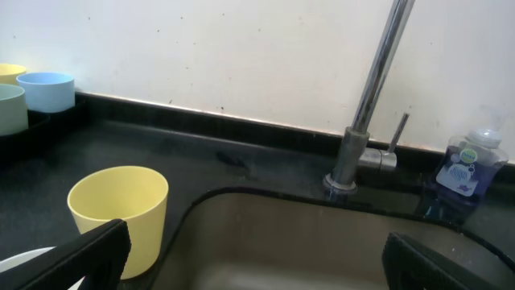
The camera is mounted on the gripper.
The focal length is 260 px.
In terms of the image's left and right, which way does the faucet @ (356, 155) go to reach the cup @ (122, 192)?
left
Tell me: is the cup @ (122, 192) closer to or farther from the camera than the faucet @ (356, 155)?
closer
